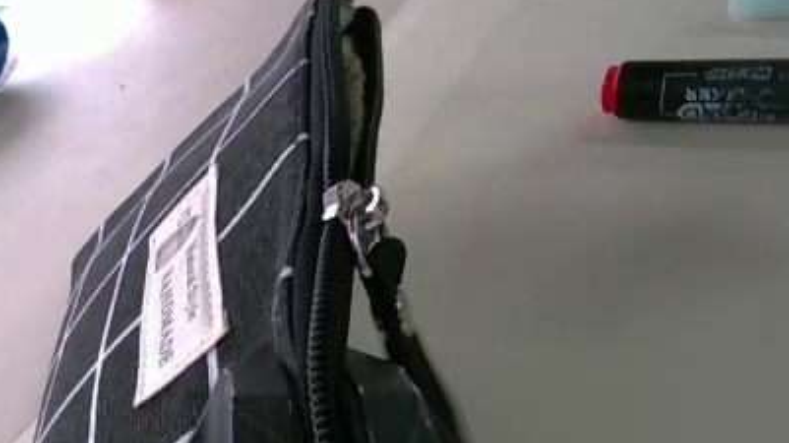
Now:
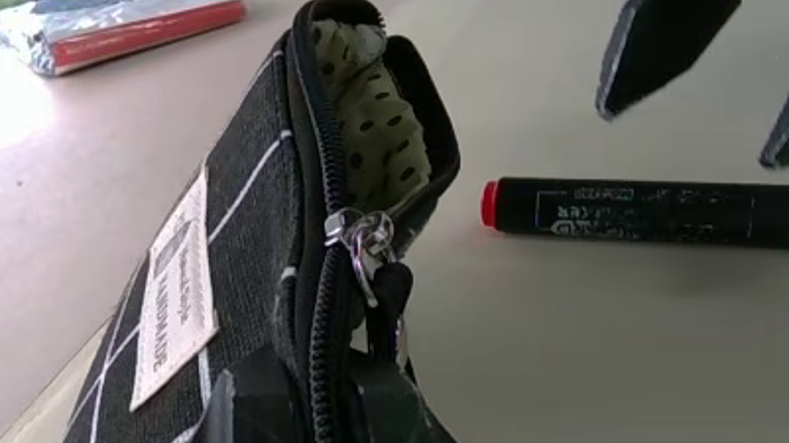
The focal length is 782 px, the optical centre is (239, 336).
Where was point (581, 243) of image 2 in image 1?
[711, 127]
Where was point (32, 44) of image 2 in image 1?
out of view
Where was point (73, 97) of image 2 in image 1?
[170, 0]
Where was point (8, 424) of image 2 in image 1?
hidden
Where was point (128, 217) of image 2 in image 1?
hidden
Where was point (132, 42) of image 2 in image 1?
out of view
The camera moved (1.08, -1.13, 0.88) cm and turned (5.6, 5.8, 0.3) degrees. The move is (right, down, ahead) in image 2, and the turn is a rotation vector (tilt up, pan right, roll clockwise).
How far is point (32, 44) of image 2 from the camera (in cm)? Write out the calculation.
In image 1: out of view, so can't triangulate
Depth ≈ 59.8 cm
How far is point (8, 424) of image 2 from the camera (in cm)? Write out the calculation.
In image 1: hidden, so can't triangulate
Depth ≈ 24.3 cm
